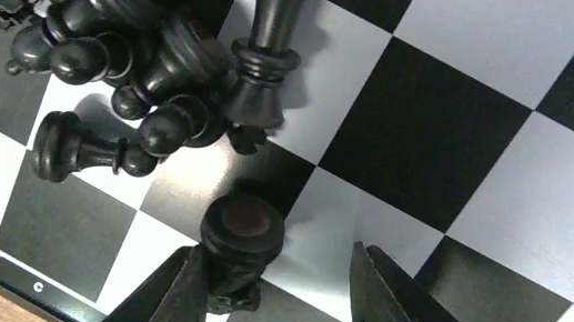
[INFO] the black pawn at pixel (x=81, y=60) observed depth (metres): 0.075
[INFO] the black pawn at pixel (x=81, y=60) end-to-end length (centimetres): 1.6
